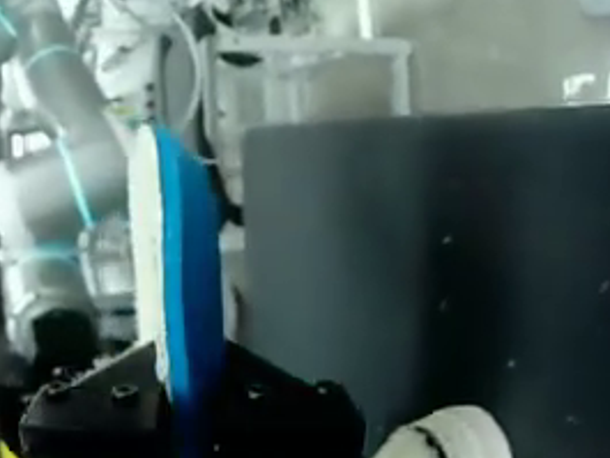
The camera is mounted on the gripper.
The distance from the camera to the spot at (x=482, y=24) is 118.0 centimeters.
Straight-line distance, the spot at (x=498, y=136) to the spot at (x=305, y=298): 35.3 centimeters.
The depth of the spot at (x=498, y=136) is 24.0 centimeters.
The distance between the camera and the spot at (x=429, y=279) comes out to 31.5 centimeters.
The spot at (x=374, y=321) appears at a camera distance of 39.4 centimeters.
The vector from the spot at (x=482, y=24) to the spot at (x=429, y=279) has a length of 111.3 centimeters.
